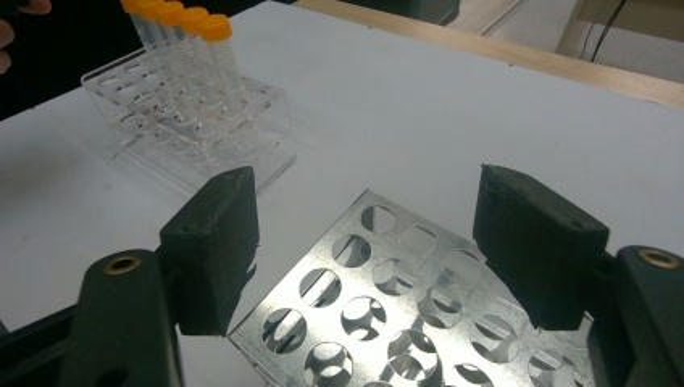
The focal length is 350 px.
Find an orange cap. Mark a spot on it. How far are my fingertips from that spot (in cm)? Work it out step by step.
Where the fingertips would meet: at (369, 213), depth ≈ 11.2 cm
Orange cap: at (215, 24), depth ≈ 23.2 cm
Forward = object depth - fingertip depth = 23.2 - 11.2 = 12.0 cm
Right of the fingertips ≈ -9.3 cm
Down from the fingertips ≈ -11.9 cm
Distance = sqrt(forward^2 + right^2 + down^2) = sqrt(12.0^2 + (-9.3)^2 + (-11.9)^2) = 19.3 cm
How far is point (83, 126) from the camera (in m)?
0.361
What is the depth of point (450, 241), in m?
0.168
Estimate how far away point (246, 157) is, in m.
0.274
